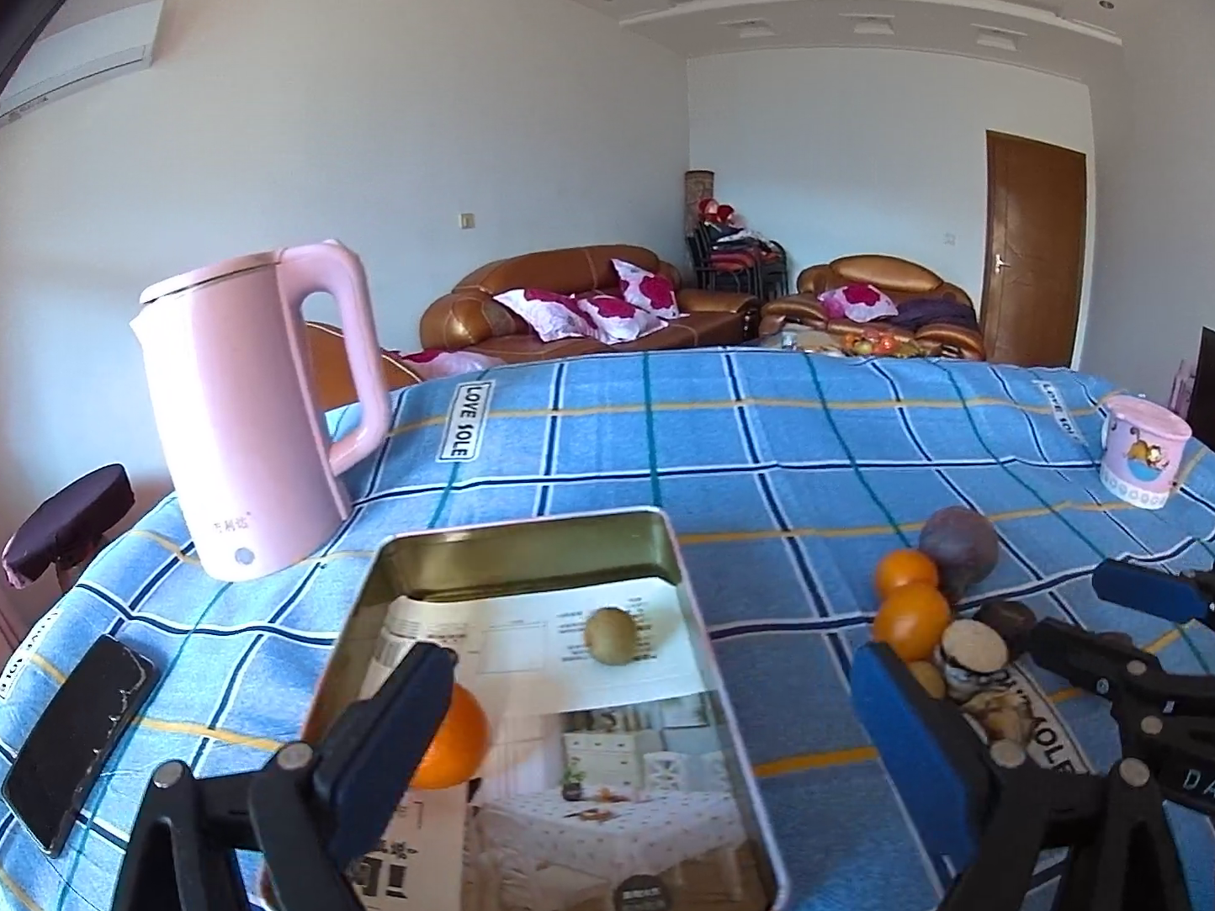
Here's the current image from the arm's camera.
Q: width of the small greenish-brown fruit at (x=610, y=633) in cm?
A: 2.3 centimeters
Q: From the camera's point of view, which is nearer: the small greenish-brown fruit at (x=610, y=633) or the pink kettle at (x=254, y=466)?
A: the small greenish-brown fruit
